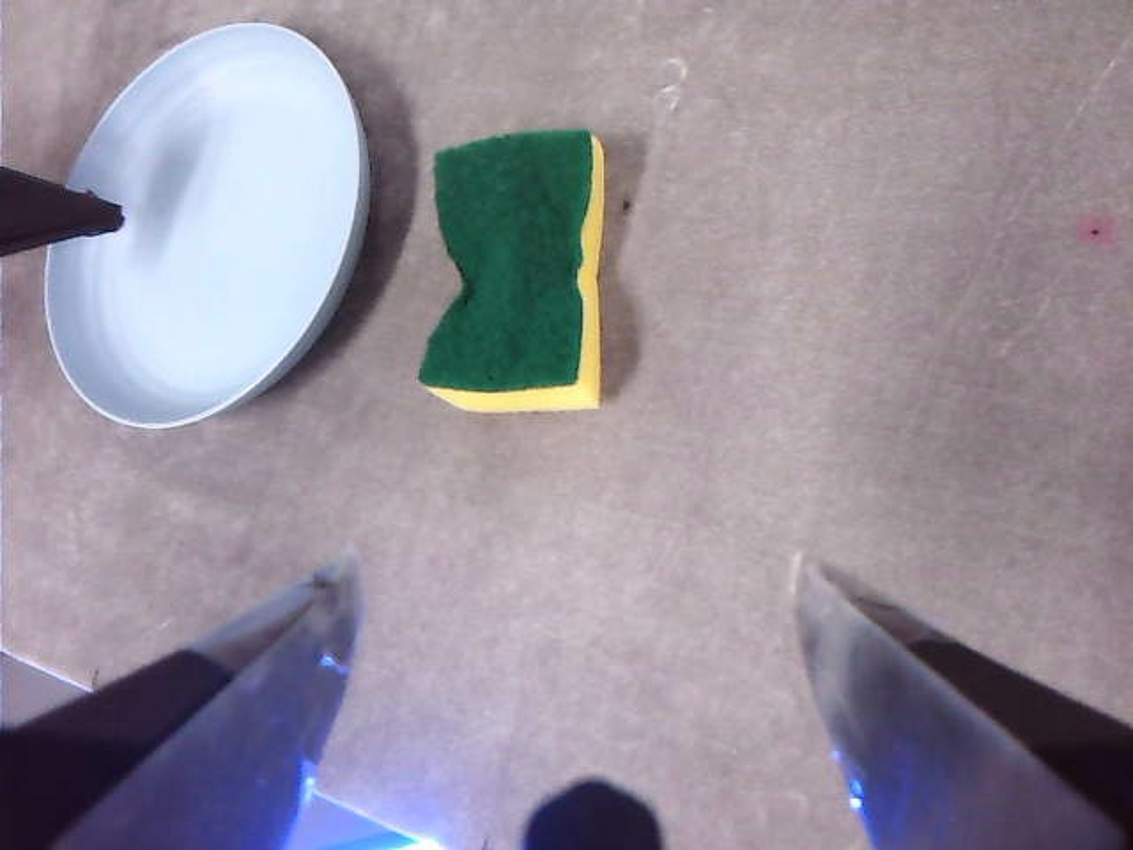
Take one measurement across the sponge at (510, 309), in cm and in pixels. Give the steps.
Physical size ≈ 10.3 cm
Edge pixels: (509, 410), (514, 136)
Apparent size = √((514 - 509)² + (410 - 136)²) = 274 px
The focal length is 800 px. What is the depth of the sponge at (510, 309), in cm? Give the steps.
Depth = focal length × physical size / apparent size = 800 × 10.3 / 274 = 30.1 cm
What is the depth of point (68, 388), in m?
0.43
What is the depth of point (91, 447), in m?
0.41
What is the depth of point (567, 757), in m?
0.29
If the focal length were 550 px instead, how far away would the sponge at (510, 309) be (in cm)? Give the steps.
Depth = focal length × physical size / apparent size = 550 × 10.3 / 274 = 20.7 cm
